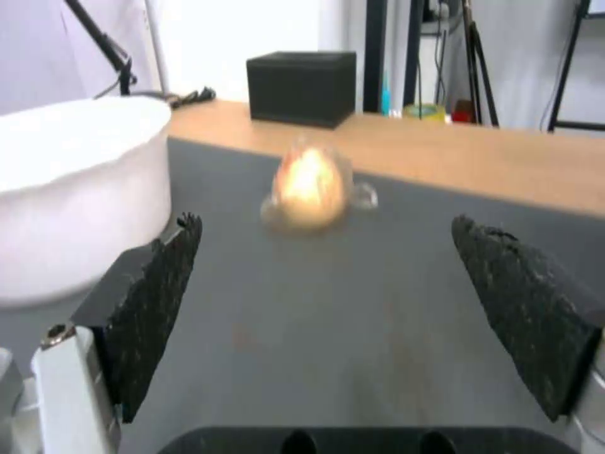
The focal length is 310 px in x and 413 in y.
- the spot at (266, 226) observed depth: 34.7 centimetres
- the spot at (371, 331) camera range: 23.0 centimetres
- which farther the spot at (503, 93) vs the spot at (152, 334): the spot at (503, 93)
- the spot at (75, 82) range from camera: 98.3 centimetres
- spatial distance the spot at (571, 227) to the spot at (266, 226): 31.3 centimetres
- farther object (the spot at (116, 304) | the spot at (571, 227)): the spot at (571, 227)
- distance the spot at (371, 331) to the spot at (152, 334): 17.4 centimetres
